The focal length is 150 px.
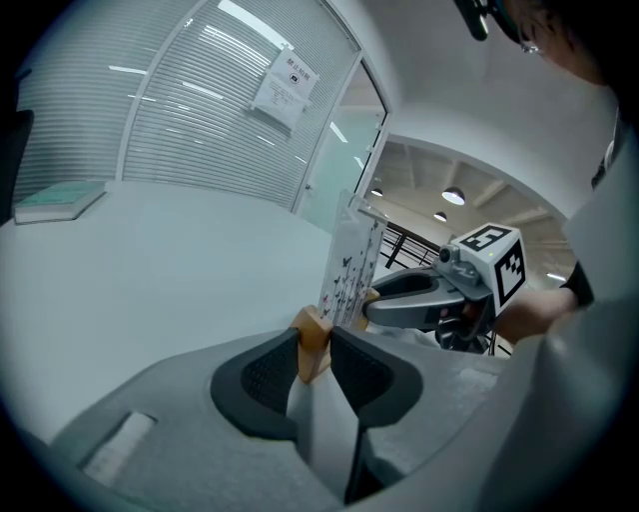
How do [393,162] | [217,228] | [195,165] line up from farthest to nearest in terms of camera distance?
[393,162]
[195,165]
[217,228]

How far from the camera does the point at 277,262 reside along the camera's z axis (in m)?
0.282

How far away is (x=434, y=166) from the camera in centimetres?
309.3

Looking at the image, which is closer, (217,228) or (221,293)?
(221,293)

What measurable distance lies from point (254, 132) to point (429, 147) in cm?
205.7

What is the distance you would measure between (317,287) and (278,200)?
36.51 inches

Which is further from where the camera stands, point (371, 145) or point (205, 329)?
point (371, 145)

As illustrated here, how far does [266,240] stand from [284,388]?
31.7 centimetres

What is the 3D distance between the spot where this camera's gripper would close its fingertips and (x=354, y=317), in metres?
0.040

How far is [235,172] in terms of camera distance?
27.90 inches

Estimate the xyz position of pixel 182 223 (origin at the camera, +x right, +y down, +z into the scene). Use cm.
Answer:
(-29.4, -6.8, 25.9)

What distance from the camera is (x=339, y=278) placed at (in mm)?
107

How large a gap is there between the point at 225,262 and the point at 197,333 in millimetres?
131

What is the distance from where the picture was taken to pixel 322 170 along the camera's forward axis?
1655 millimetres

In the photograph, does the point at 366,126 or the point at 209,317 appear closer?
the point at 209,317

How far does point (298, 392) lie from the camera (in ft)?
0.307

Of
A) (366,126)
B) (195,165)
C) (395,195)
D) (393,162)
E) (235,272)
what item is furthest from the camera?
(395,195)

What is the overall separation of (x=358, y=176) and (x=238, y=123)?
1.547 metres

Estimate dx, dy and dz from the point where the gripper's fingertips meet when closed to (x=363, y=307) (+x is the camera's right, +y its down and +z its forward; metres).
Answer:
(0.039, 0.000, 0.036)

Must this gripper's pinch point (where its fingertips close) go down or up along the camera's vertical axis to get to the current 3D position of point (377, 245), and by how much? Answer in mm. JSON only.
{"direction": "up", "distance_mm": 63}

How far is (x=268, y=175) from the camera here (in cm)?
86.6

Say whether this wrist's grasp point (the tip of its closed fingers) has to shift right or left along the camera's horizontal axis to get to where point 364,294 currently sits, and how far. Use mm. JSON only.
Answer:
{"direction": "right", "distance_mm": 38}

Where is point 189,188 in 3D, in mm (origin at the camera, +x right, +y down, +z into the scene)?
(-591, -306, 537)

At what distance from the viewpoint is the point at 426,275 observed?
0.169 metres

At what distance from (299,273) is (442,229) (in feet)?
20.677

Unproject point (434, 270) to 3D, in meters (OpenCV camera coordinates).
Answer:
(0.159, 0.021, 0.174)

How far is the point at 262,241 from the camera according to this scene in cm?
34.0
